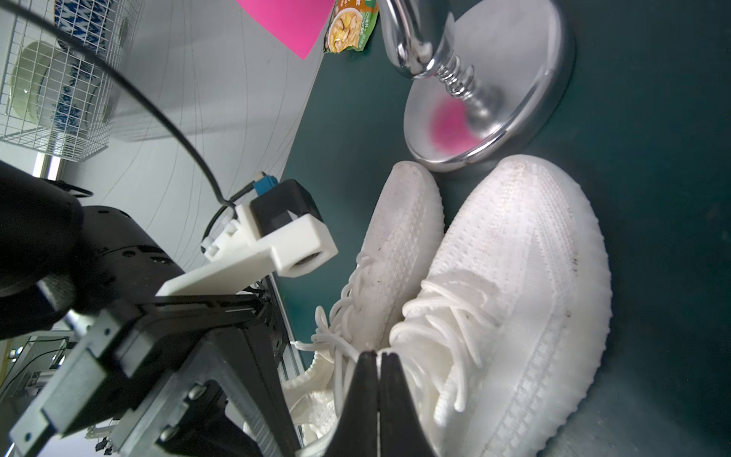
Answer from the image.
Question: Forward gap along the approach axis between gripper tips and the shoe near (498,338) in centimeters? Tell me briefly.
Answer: 3.0 centimeters or so.

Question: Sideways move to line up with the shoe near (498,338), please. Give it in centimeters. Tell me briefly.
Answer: Close to 6.4 centimeters right.

